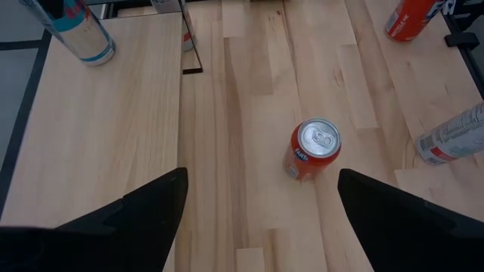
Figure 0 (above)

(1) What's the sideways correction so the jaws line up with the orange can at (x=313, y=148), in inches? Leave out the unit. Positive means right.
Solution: +3.1
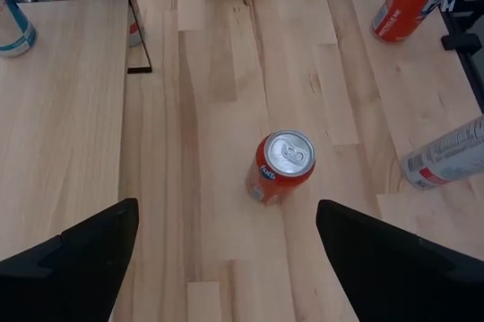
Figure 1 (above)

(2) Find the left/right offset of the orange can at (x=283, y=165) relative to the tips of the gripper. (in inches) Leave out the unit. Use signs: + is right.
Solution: +2.9
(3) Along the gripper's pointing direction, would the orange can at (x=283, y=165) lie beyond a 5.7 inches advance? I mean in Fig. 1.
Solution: Yep.
